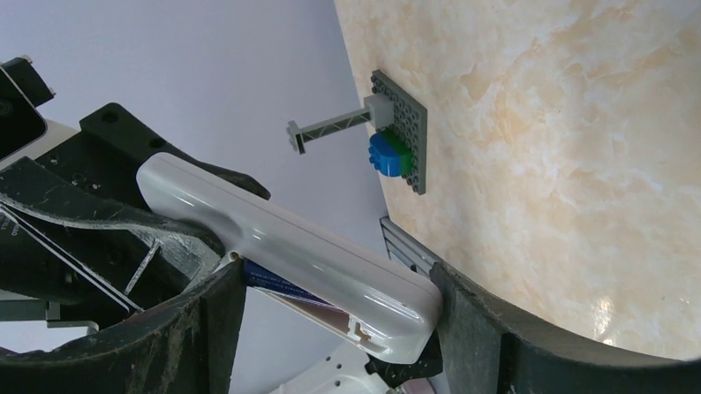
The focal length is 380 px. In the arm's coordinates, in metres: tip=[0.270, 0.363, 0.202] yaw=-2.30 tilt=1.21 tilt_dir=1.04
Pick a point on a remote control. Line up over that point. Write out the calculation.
Remote control: at (285, 238)
Going straight down, the gripper lands at: (698, 138)
Offset right in the picture: about -0.009 m
Offset up in the picture: about 0.020 m, after correcting for the viewing angle (in raw pixels, the point is below the landing spot)
Picture right, in the arm's axes = (cos(yaw), sin(yaw)) = (cos(-2.30), sin(-2.30)) = (-0.666, -0.746)
Picture up, in the arm's axes = (-sin(yaw), cos(yaw)) = (0.746, -0.666)
Move = offset right * picture right + offset up * picture up = -0.009 * (-0.666, -0.746) + 0.020 * (0.746, -0.666) = (0.021, -0.007) m
Goal = tip + move = (0.270, 0.363) + (0.021, -0.007) = (0.291, 0.356) m
Distance to move = sqrt(0.021^2 + (-0.007)^2) = 0.022 m
Lined up already (within 0.02 m)? 0.022 >= 0.02, so no
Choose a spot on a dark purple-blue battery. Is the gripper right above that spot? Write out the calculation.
Dark purple-blue battery: at (276, 281)
Going straight down, the gripper lands at: (698, 138)
Offset right in the picture: about 0.000 m
Offset up in the picture: about 0.006 m, after correcting for the viewing angle (in raw pixels, the point is below the landing spot)
Picture right, in the arm's axes = (cos(yaw), sin(yaw)) = (cos(-2.30), sin(-2.30)) = (-0.666, -0.746)
Picture up, in the arm's axes = (-sin(yaw), cos(yaw)) = (0.746, -0.666)
Move = offset right * picture right + offset up * picture up = 0.000 * (-0.666, -0.746) + 0.006 * (0.746, -0.666) = (0.004, -0.004) m
Goal = tip + move = (0.270, 0.363) + (0.004, -0.004) = (0.274, 0.359) m
Distance to move = sqrt(0.004^2 + (-0.004)^2) = 0.006 m
Lined up (within 0.02 m)? 0.006 < 0.02, so yes
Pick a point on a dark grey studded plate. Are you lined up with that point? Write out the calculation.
Dark grey studded plate: at (409, 115)
Going straight down, the gripper lands at: (698, 138)
Offset right in the picture: about -0.227 m
Offset up in the picture: about -0.196 m, after correcting for the viewing angle (in raw pixels, the point is above the landing spot)
Picture right, in the arm's axes = (cos(yaw), sin(yaw)) = (cos(-2.30), sin(-2.30)) = (-0.666, -0.746)
Picture up, in the arm's axes = (-sin(yaw), cos(yaw)) = (0.746, -0.666)
Move = offset right * picture right + offset up * picture up = -0.227 * (-0.666, -0.746) + (-0.196) * (0.746, -0.666) = (0.005, 0.300) m
Goal = tip + move = (0.270, 0.363) + (0.005, 0.300) = (0.275, 0.663) m
Distance to move = sqrt(0.005^2 + 0.300^2) = 0.300 m
Lined up (within 0.02 m)? 0.300 >= 0.02, so no
